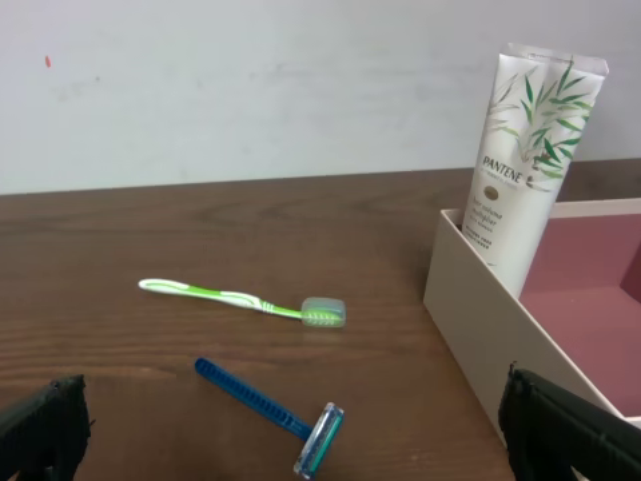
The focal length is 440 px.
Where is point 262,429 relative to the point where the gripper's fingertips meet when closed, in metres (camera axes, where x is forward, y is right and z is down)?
(0.180, -0.029, 0.087)

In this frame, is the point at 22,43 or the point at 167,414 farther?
the point at 22,43

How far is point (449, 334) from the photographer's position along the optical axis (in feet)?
1.140

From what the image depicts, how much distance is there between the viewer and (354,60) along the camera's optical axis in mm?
556

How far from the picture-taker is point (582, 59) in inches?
9.72

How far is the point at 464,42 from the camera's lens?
0.573 m

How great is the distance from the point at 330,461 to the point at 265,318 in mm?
136

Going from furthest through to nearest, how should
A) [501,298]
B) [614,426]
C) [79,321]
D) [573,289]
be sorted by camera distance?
[573,289] → [79,321] → [501,298] → [614,426]

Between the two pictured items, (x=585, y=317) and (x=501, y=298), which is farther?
(x=585, y=317)

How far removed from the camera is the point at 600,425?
0.071 metres

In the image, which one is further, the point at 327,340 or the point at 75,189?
the point at 75,189

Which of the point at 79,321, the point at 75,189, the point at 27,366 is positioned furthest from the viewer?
the point at 75,189

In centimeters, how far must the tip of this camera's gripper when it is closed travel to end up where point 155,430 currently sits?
21.8

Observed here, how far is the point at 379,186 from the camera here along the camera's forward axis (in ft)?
1.981

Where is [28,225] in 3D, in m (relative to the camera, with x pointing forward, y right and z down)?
(0.484, -0.345, -0.018)

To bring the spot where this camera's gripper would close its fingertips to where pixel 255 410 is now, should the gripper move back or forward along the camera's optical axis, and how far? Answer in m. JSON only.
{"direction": "forward", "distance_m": 0.190}

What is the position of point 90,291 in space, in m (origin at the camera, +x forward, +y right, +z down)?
(0.385, -0.214, 0.048)

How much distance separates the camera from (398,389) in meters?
0.309

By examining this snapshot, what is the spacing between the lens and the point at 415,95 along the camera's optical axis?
0.597m

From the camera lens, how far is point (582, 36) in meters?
0.601

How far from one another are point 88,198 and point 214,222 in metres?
0.187

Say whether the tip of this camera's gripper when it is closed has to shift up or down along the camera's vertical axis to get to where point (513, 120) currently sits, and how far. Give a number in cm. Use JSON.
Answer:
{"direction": "up", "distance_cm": 10.8}

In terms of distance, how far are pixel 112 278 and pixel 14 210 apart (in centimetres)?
23.0

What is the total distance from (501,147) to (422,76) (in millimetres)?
341

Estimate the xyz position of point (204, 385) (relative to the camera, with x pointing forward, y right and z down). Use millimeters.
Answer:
(301, -82, 103)

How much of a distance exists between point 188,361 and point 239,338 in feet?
0.143

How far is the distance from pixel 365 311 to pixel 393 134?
326 millimetres
